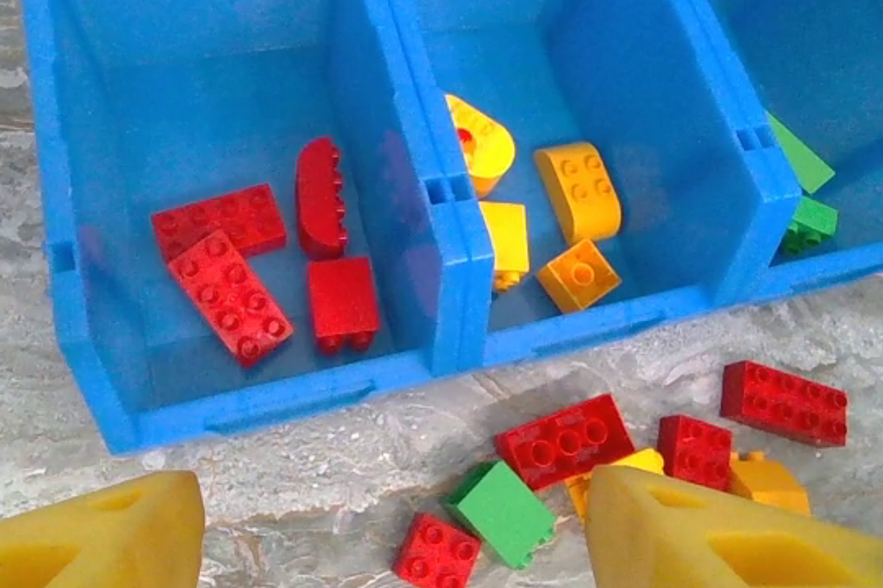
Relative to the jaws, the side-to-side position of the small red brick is 2 cm right.
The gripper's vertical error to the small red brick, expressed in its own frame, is 18 cm down.
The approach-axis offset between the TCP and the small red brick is 14 cm.
